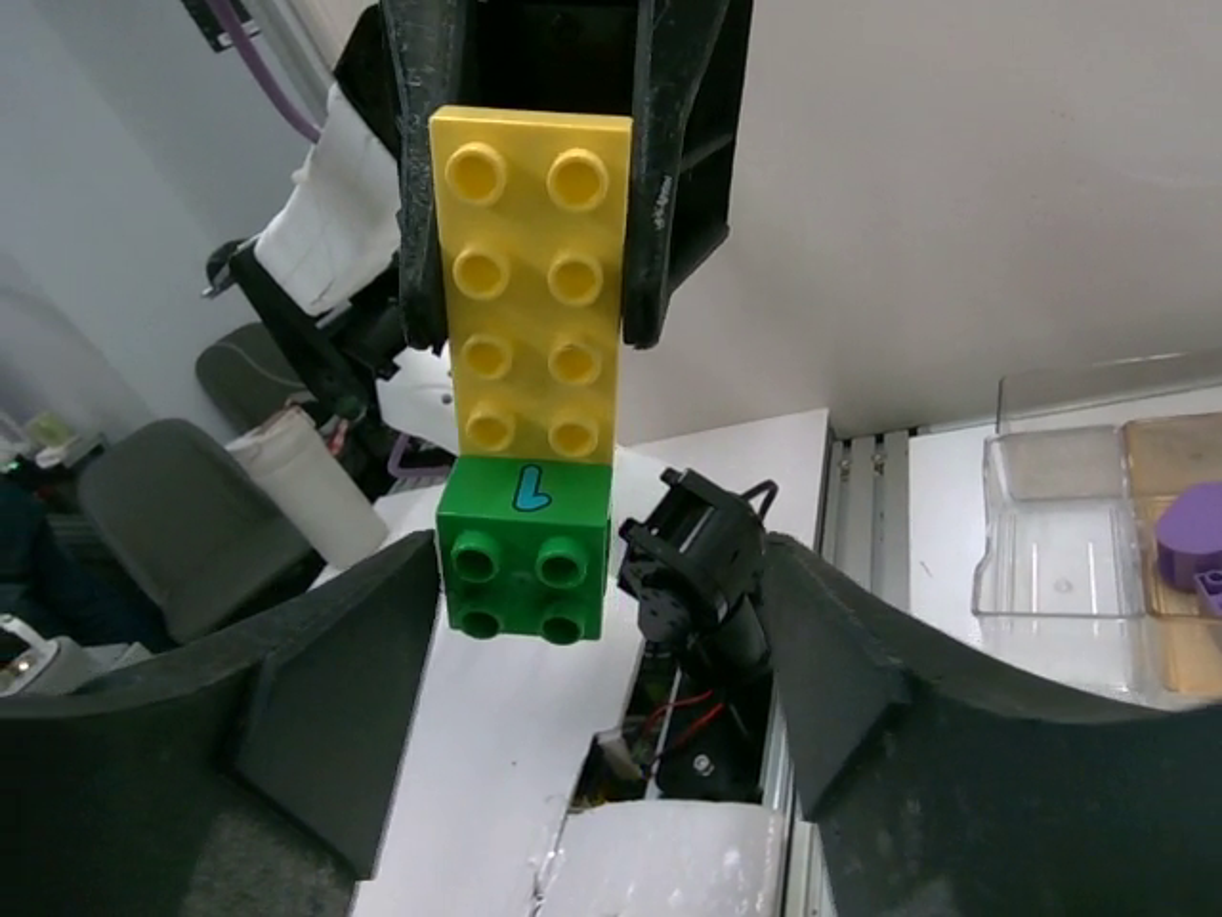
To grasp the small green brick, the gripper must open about 3.0 centimetres.
